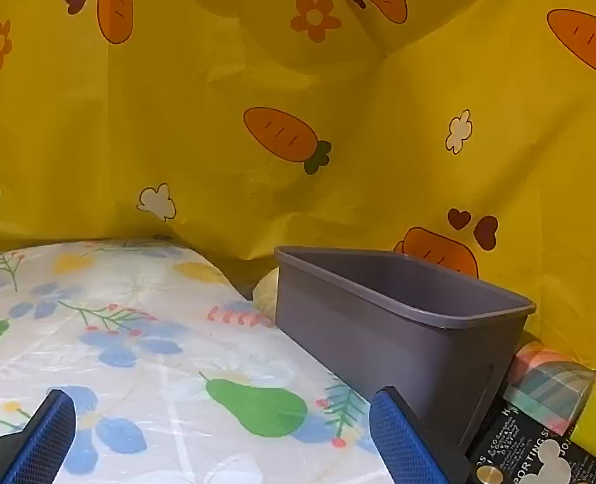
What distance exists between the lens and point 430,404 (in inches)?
10.83

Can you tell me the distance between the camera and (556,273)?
0.451m

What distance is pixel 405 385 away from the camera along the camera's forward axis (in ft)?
0.904

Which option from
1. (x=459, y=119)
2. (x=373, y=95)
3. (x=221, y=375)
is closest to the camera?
(x=221, y=375)

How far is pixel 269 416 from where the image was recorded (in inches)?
10.45

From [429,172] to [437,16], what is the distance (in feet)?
0.855

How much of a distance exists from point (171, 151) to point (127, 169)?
0.079 meters

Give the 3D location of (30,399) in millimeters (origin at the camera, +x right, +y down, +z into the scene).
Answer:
(-203, 119, 232)

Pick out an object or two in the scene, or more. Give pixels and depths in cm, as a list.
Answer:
- grey plastic bin (388,340): 28.4 cm
- pastel roll (546,385): 38.5 cm

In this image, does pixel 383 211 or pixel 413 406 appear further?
pixel 383 211

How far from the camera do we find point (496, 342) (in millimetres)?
327

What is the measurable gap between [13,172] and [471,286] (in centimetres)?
65.9

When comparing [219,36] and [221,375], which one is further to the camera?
[219,36]

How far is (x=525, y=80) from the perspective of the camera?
1.459 ft

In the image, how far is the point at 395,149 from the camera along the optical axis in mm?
665

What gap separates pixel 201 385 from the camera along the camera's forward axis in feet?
0.952

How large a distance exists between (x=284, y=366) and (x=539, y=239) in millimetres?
396

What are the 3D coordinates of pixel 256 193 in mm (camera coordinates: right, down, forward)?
(-71, -84, 674)
